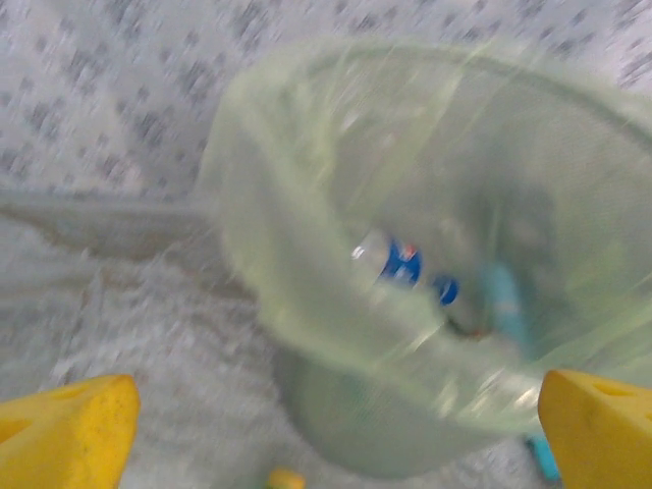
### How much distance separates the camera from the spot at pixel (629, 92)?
26.0 cm

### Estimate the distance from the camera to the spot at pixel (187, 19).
38.9 cm

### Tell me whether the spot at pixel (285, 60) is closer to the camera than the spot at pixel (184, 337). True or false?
True

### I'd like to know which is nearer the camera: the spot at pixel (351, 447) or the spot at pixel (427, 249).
The spot at pixel (351, 447)

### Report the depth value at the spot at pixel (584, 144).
28.5 cm

